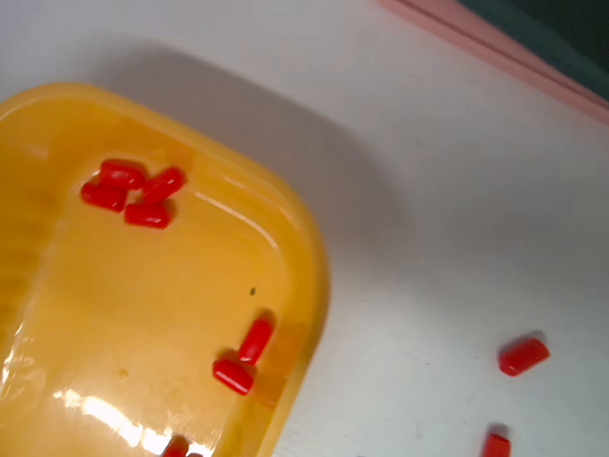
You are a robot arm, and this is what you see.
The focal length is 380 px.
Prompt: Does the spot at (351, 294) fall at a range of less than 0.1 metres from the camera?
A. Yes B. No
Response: B.

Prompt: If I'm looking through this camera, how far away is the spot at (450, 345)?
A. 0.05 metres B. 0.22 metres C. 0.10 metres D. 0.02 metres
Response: B.

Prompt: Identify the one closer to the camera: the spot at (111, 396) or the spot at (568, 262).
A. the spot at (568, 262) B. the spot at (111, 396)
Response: B.

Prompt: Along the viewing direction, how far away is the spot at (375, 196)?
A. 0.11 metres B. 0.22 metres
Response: B.

